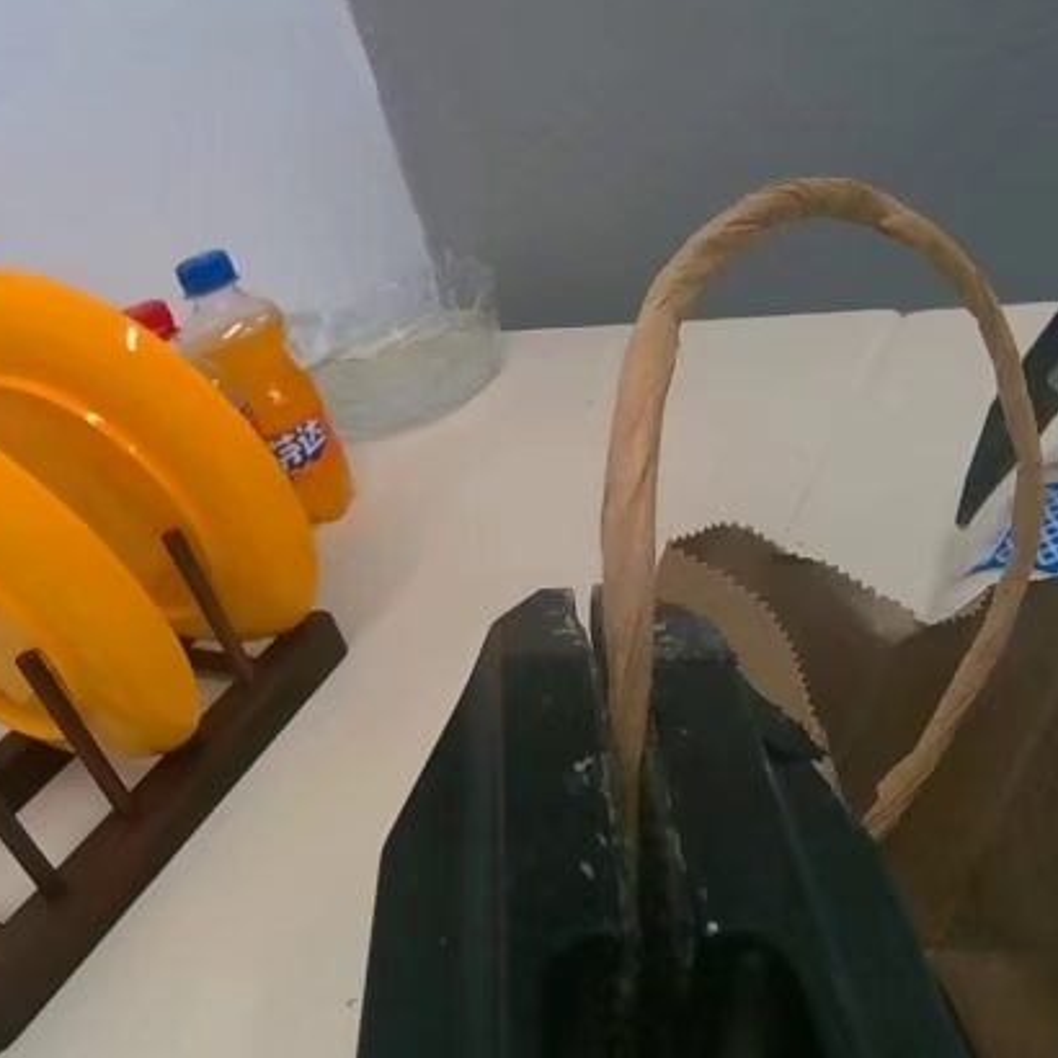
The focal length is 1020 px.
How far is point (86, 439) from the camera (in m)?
0.355
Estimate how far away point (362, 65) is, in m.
0.763
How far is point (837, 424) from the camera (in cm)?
49.5
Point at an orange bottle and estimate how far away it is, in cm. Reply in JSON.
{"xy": [269, 385], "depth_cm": 51.3}
